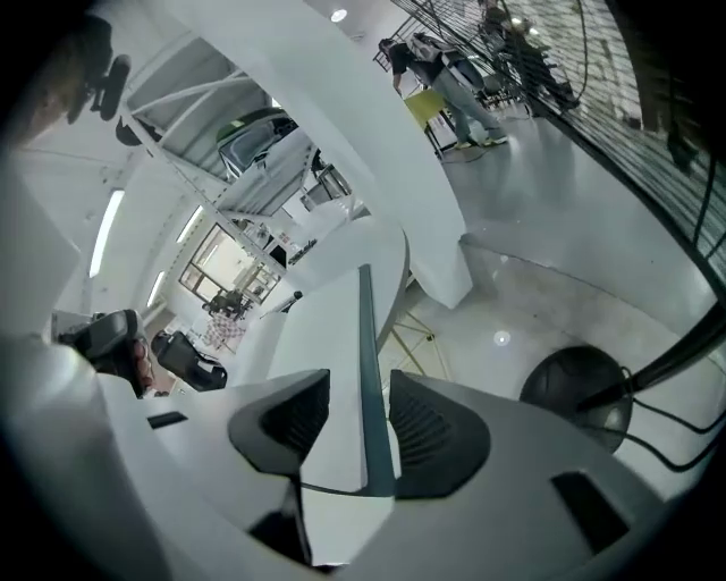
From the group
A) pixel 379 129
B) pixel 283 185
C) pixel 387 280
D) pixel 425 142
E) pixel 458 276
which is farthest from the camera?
pixel 283 185

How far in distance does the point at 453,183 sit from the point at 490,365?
1151mm

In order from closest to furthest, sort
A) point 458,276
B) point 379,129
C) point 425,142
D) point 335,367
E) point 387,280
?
point 335,367 → point 387,280 → point 379,129 → point 425,142 → point 458,276

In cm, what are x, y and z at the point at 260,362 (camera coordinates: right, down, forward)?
(-14.1, 10.5, 20.2)

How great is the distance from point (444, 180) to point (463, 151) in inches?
60.44

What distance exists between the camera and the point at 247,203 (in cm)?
81.4

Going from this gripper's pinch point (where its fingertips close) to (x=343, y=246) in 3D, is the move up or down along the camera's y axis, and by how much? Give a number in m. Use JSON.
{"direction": "up", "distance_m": 0.123}

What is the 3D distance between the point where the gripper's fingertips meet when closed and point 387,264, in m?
0.110

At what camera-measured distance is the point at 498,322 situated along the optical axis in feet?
1.932

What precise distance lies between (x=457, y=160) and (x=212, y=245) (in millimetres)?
5757

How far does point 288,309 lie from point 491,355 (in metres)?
0.706

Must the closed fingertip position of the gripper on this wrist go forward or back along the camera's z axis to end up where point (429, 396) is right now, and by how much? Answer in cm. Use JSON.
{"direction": "back", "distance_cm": 3.7}

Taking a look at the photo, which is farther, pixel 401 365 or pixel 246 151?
pixel 401 365

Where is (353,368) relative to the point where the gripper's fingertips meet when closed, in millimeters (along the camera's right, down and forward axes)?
(-1, 10, 16)

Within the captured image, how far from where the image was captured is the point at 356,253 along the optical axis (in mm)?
241

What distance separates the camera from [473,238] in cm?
58.4

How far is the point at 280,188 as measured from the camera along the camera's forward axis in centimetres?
117.6

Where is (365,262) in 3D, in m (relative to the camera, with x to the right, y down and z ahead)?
(0.003, -0.027, 0.203)

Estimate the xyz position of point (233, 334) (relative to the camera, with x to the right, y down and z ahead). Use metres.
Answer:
(-2.416, 0.903, 2.668)

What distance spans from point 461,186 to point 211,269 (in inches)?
232.18

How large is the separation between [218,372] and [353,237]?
2.006 m

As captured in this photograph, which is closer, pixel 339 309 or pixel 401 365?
pixel 339 309

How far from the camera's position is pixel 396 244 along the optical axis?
19.8 cm

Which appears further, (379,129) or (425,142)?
(425,142)

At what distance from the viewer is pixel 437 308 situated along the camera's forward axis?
83.2 cm

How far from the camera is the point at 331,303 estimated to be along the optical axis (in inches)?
7.15

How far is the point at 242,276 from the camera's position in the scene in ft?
5.844
